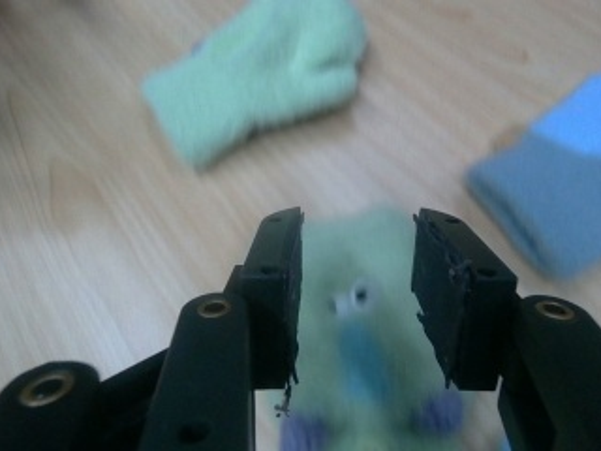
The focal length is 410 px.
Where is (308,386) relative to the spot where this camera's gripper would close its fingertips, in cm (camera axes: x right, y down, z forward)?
(-1.1, 4.6, 2.1)

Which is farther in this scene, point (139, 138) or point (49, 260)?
point (139, 138)

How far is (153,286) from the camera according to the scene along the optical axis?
0.555ft

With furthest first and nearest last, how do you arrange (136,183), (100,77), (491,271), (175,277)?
(100,77)
(136,183)
(175,277)
(491,271)

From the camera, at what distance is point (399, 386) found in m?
0.127

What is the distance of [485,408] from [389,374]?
0.134ft

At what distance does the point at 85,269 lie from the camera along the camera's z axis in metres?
0.175

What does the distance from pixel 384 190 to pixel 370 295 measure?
50 millimetres

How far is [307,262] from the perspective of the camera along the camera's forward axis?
0.168 meters

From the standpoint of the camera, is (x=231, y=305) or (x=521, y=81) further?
(x=521, y=81)

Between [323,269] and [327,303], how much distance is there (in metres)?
0.015

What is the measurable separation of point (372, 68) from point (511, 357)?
178 millimetres

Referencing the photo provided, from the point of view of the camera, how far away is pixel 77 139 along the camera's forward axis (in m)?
0.204

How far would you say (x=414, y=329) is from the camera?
0.143 m

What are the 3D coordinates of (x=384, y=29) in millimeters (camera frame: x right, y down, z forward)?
(46, -109, 223)

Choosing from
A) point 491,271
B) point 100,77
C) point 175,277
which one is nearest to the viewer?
point 491,271

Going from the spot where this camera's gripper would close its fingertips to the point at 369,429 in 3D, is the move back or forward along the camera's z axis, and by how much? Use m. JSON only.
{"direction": "forward", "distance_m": 0.020}

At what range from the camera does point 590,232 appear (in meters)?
0.147

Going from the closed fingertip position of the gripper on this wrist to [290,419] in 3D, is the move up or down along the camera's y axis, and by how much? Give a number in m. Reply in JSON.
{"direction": "down", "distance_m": 0.056}

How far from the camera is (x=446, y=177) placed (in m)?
0.181

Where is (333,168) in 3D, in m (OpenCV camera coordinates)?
(0.015, -0.026, 0.187)

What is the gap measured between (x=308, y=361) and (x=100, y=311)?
0.088 meters

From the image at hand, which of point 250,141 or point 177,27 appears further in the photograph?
point 177,27

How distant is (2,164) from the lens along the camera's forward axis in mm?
201

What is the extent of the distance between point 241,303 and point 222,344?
0.037 feet

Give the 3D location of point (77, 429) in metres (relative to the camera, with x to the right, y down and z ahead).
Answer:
(-0.028, 0.025, 0.052)

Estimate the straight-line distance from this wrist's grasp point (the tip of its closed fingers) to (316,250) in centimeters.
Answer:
5.9
